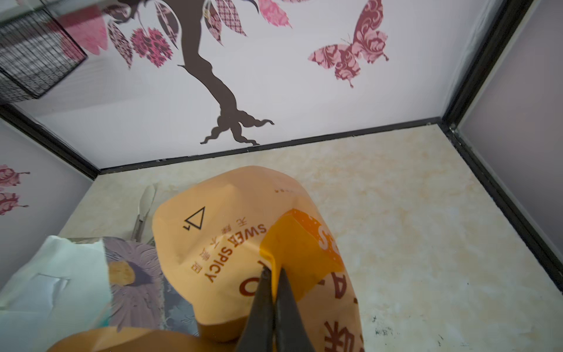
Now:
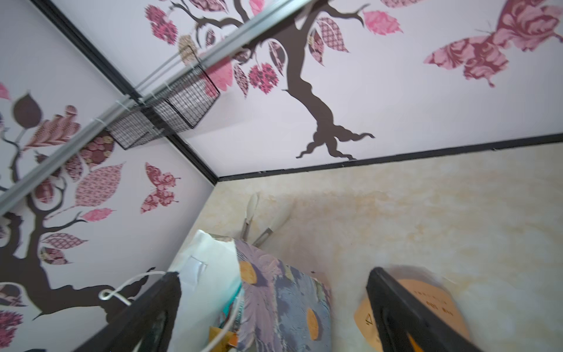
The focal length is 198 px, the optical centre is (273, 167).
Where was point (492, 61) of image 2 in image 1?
[351, 66]
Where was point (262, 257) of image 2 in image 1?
[147, 252]
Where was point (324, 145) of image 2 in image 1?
[229, 130]
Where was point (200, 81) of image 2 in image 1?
[49, 34]
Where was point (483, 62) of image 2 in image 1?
[346, 67]
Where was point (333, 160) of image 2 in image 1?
[239, 146]
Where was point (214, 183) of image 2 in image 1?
[92, 177]
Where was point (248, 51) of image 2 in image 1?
[127, 8]
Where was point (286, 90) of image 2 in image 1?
[182, 66]
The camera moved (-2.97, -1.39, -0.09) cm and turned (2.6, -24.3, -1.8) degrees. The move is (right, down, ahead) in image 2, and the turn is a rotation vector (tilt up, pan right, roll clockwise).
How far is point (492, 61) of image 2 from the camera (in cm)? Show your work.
In image 1: (351, 66)
Lens distortion: small, but non-square pixels can throw off triangulation
Estimated depth ≈ 37.0 cm
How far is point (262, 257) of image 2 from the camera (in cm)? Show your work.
In image 1: (147, 252)
Lens distortion: small
With the camera's turn undone = (147, 252) rotated by (-2.6, 24.3, 1.8) degrees = (241, 247)
Parallax in x = 241 - 262 = -21 px
Pixels from centre = 241 - 273 = -32 px
Depth = (focal length · move right - pixels from centre · move ahead) / parallax = (198 · (-2.97) - (-32) · (-0.09)) / (-21) = (-588.06 - 2.88) / (-21) = -590.94 / (-21) = 28.1 cm
